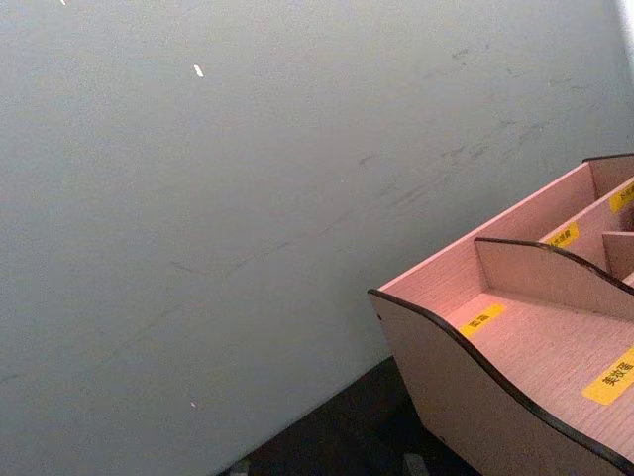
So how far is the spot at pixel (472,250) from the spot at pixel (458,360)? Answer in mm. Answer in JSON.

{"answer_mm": 146}

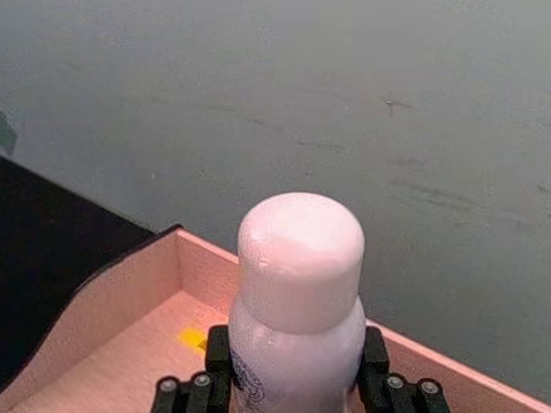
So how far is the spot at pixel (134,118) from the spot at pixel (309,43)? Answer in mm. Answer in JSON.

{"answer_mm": 247}

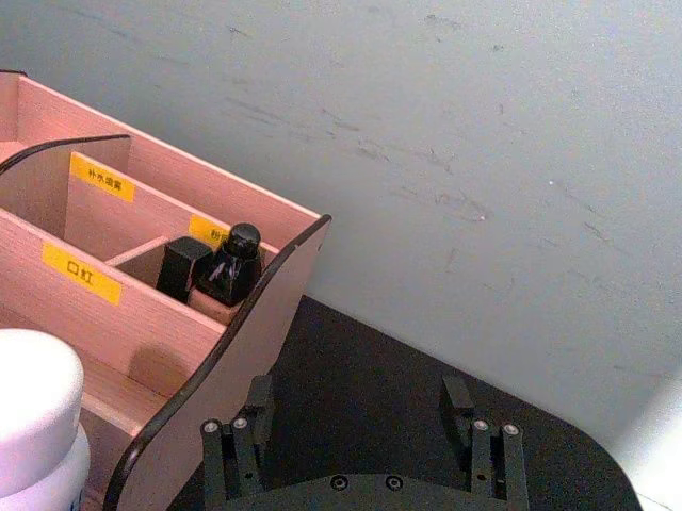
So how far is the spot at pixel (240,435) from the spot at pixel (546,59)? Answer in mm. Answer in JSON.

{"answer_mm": 348}

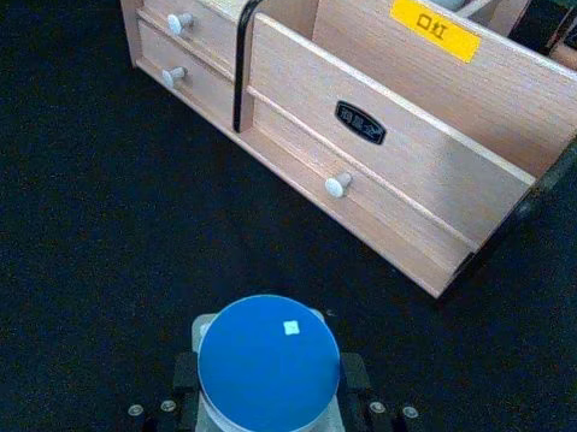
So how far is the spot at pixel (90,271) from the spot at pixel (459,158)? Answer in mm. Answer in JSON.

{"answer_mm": 193}

